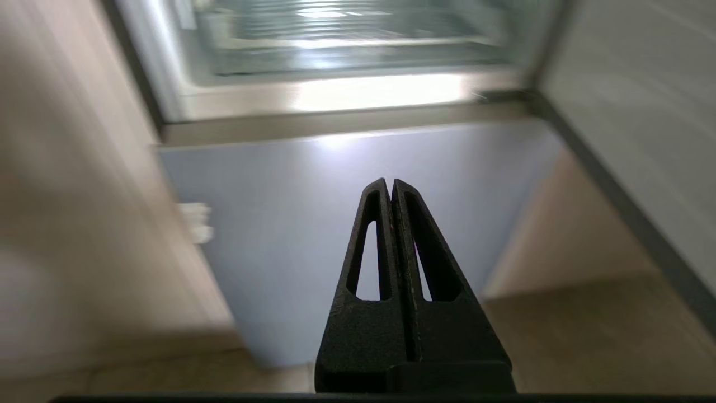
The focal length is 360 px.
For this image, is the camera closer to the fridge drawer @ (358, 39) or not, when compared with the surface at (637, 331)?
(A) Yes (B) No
(A) Yes
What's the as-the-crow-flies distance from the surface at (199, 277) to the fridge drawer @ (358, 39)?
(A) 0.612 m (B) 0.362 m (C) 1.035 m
(A) 0.612 m
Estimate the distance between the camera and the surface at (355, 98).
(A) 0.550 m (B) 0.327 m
(A) 0.550 m
